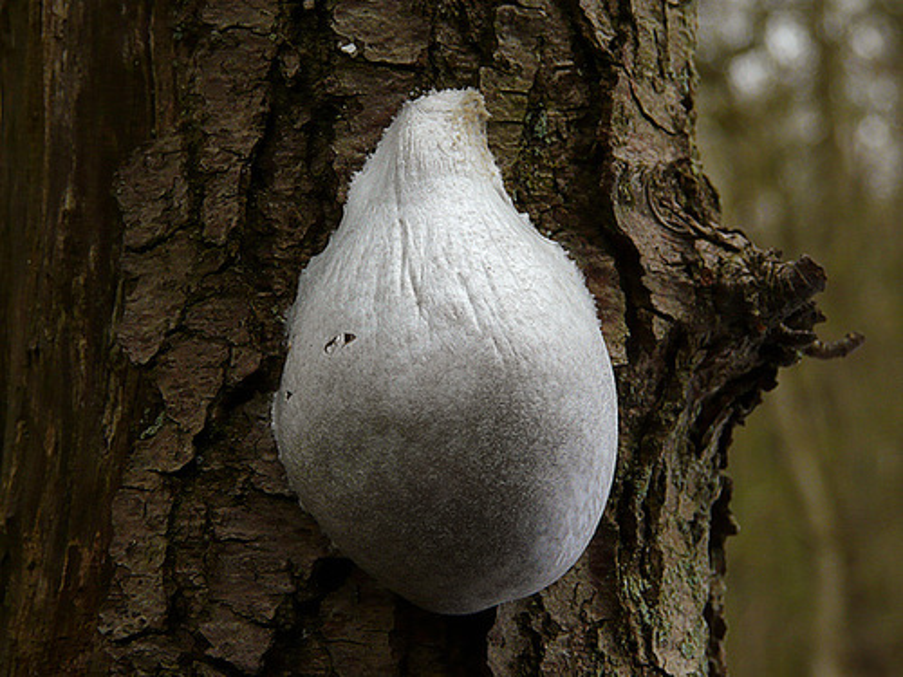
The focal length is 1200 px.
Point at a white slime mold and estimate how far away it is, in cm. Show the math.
Position in the image: (446, 376)
Opposite edges: (418, 102), (472, 611)
Size in pixels = √((472 − 418)² + (611 − 102)²) = 512 px
True size ≈ 7.4 cm
Depth = focal length × true size / size in pixels = 1200 × 7.4 / 512 = 17.3 cm
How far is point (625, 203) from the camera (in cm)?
20.2
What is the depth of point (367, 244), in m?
0.18
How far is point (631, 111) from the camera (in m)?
0.21
